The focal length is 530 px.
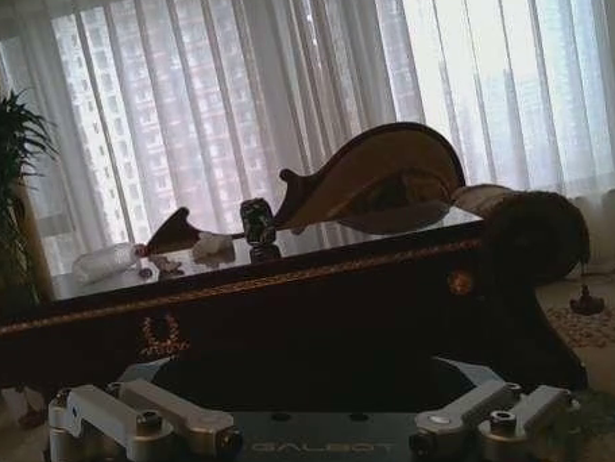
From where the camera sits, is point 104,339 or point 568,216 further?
point 568,216

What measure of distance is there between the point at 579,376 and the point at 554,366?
81 millimetres

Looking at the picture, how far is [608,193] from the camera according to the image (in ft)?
10.046

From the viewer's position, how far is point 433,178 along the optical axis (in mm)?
2246

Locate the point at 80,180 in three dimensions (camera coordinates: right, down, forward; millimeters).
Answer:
(-1401, -312, 3185)

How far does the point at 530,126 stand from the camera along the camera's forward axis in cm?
302.2

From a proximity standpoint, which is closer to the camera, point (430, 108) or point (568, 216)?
point (568, 216)

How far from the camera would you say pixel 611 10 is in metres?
2.425

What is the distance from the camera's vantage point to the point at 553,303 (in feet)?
8.938

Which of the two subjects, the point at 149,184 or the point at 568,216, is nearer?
the point at 568,216

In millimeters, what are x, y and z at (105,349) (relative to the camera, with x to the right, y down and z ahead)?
(-373, 218, 951)

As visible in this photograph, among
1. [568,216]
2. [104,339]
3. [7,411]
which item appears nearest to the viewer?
[104,339]

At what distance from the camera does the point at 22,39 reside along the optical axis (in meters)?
3.107

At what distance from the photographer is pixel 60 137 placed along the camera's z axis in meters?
3.161

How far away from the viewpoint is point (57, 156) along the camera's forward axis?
317.3 centimetres

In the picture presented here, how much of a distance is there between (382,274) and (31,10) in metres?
3.151

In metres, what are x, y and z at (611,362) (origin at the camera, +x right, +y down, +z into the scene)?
(1.148, 0.499, 2.028)

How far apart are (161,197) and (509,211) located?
2.154 metres

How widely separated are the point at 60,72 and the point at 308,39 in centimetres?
150.1

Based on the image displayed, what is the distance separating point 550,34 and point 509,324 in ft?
6.596

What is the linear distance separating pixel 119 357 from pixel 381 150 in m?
1.758

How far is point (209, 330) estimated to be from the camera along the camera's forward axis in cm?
92.6

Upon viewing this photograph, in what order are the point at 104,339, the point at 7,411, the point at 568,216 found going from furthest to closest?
the point at 7,411 → the point at 568,216 → the point at 104,339
